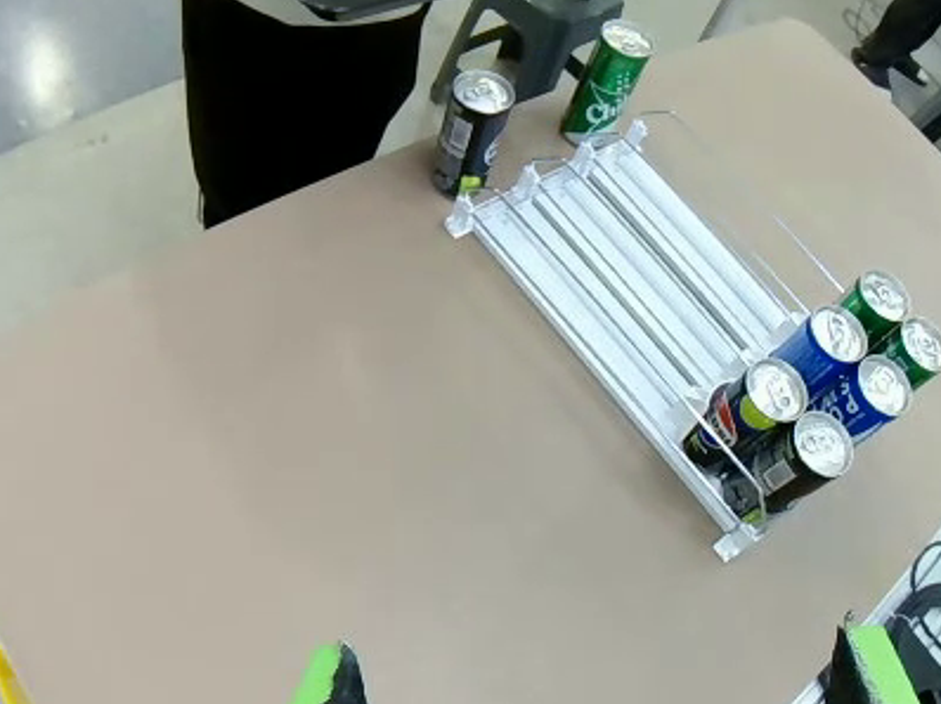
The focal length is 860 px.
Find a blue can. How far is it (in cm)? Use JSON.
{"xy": [826, 346], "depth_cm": 62.2}
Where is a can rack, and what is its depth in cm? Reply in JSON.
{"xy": [644, 279], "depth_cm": 77.4}
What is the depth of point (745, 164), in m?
0.900
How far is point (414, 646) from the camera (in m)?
0.579
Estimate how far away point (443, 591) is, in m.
0.602
